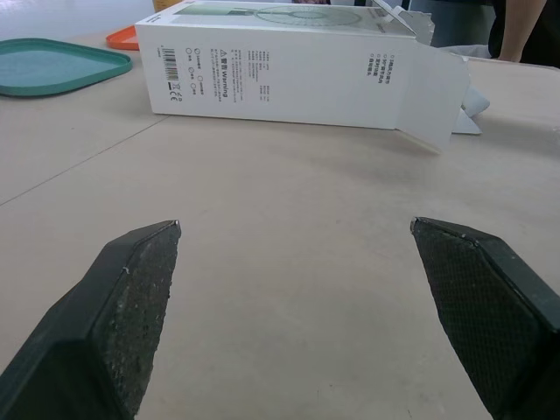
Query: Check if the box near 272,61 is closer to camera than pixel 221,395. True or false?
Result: False
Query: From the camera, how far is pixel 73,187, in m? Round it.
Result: Roughly 0.24 meters
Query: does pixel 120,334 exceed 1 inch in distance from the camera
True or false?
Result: True
